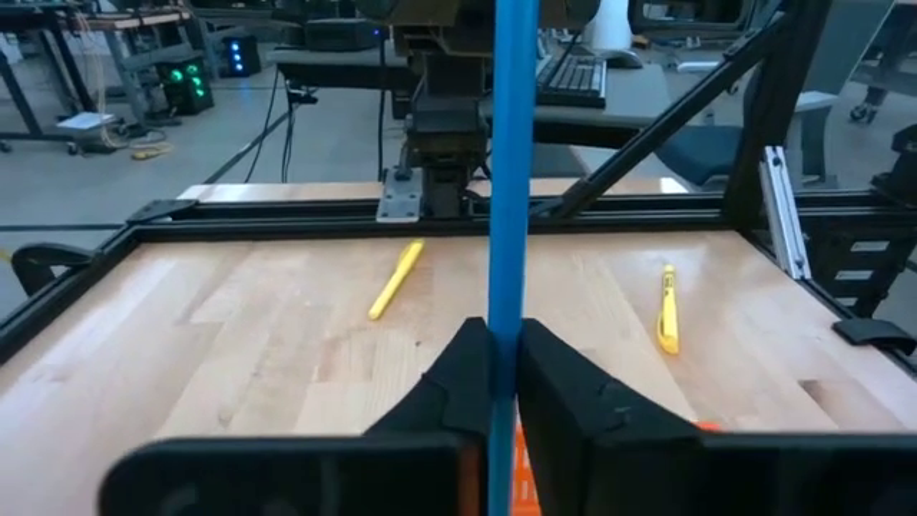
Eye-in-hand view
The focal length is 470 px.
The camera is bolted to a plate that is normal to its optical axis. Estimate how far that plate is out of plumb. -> approximately 32 degrees
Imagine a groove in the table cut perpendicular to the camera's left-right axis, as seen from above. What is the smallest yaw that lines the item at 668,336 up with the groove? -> approximately 21 degrees
